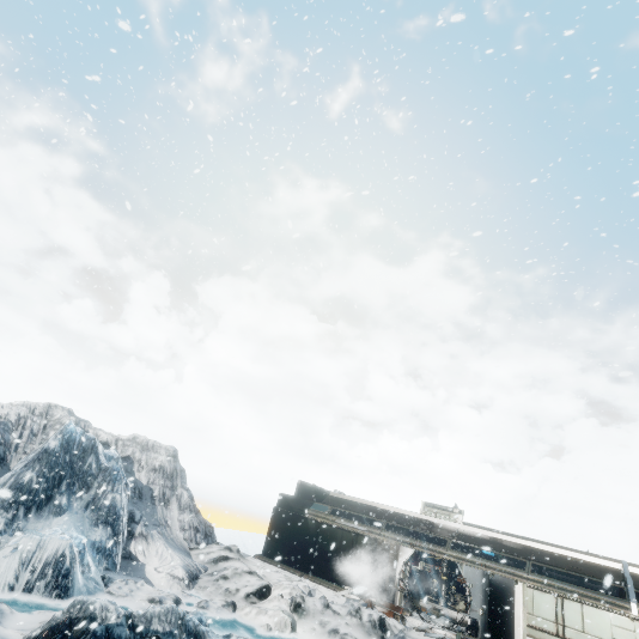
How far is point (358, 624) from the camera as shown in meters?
16.4

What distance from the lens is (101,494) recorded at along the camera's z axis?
18.5 m

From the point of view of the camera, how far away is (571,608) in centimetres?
1661

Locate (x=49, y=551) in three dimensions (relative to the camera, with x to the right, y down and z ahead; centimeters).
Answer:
(-927, 796, 1301)

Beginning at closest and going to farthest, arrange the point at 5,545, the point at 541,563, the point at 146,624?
the point at 146,624 → the point at 5,545 → the point at 541,563

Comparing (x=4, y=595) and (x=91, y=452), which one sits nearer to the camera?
(x=4, y=595)

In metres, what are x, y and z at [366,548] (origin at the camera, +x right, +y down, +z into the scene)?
(2.51, 12.58, 21.45)

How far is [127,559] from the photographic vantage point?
56.5 ft

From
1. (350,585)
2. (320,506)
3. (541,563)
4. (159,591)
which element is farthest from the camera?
(320,506)

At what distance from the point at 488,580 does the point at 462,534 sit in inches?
137

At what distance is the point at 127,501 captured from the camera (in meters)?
19.6

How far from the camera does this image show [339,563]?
71.5 feet

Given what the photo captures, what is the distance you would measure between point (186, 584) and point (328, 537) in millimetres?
8655

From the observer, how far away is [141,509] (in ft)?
68.3

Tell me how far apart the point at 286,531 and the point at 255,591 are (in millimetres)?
7023

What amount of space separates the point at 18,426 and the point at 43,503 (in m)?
6.38

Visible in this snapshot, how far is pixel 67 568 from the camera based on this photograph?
1278cm

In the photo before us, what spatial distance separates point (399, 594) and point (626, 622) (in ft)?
30.1

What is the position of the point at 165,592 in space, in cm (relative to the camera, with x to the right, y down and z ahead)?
(-597, 1057, 1487)

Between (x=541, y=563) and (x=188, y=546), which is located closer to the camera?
(x=541, y=563)

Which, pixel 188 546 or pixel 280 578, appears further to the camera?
pixel 188 546

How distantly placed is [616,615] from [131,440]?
25.6 metres

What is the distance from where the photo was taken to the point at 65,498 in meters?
17.0
